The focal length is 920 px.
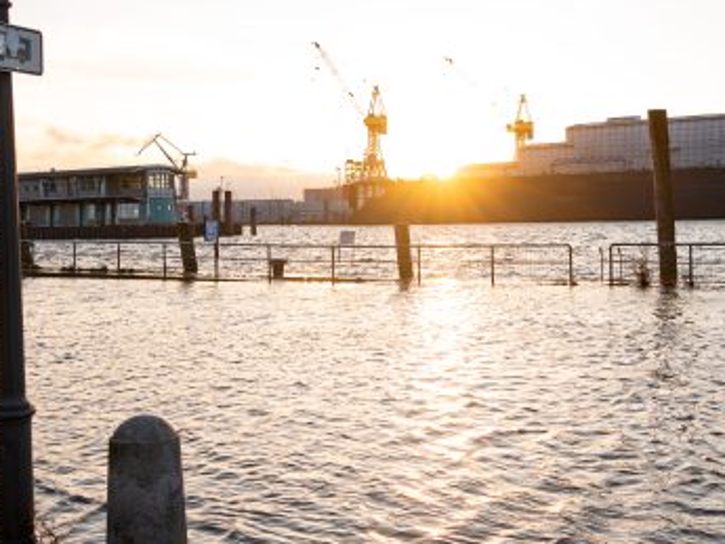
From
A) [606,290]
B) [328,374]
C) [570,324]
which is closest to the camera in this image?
[328,374]

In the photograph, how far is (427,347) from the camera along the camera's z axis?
16171mm

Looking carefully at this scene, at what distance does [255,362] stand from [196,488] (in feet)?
22.5

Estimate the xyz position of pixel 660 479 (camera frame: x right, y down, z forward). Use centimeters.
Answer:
(255, 177, 795)

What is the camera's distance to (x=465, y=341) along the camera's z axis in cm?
1687

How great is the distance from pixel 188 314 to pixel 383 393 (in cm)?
1164

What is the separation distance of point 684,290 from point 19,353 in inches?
918

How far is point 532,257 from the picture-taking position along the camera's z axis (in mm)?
71343

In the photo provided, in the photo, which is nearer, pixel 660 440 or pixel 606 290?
pixel 660 440

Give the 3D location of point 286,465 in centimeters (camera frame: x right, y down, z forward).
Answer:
(-70, 178, 868)

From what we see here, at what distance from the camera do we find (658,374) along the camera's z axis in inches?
504

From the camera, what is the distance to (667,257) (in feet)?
89.3

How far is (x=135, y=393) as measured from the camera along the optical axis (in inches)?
481

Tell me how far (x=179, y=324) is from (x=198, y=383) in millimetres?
7641

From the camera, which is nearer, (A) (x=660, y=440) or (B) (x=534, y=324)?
(A) (x=660, y=440)

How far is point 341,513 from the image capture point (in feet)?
23.9

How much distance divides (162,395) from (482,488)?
18.2 feet

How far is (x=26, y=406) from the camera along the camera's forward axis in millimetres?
6274

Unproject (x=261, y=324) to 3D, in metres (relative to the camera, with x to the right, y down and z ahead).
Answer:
(-2.18, 1.13, 20.19)

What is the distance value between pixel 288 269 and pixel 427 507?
5901 cm

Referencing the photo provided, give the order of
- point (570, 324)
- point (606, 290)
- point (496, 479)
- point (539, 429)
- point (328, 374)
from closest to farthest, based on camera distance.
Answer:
1. point (496, 479)
2. point (539, 429)
3. point (328, 374)
4. point (570, 324)
5. point (606, 290)

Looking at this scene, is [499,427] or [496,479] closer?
[496,479]

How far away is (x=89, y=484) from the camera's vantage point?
815 centimetres
